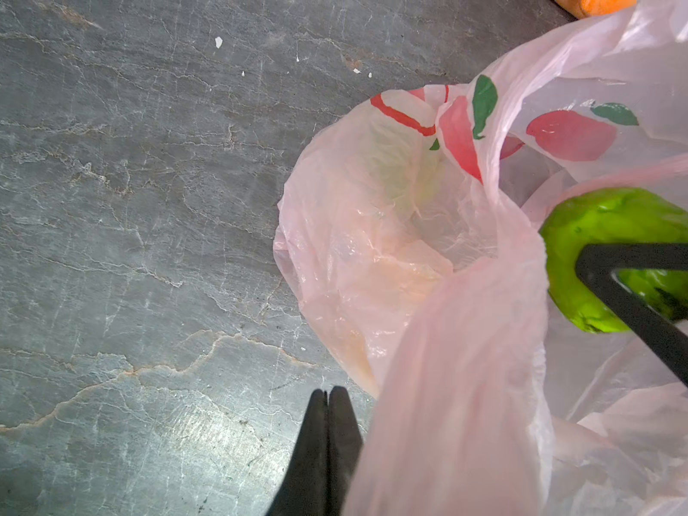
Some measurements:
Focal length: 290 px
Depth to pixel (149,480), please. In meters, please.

Roughly 0.204 m from the viewpoint.

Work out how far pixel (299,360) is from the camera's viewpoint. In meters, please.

0.241 m, roughly.

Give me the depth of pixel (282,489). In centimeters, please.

About 6.1 cm.

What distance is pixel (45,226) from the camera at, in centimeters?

About 20.2 cm from the camera.

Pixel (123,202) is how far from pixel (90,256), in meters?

Roughly 0.045 m.

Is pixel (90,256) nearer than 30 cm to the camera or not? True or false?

true

